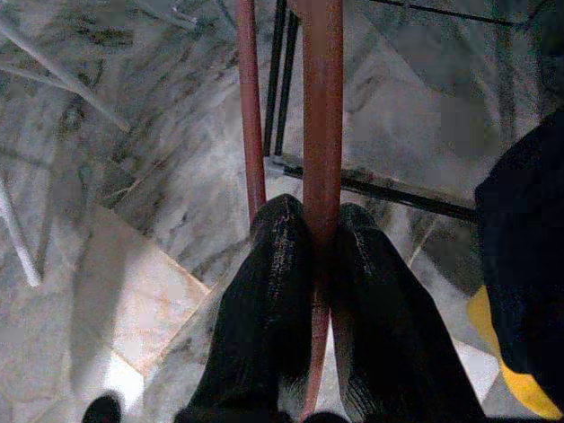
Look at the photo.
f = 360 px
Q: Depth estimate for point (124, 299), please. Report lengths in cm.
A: 74.1 cm
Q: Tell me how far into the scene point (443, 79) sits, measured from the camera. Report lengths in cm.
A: 92.2 cm
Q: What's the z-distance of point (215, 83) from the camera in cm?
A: 93.1 cm
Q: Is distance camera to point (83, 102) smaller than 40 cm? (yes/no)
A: No
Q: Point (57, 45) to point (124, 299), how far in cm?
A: 72.2 cm
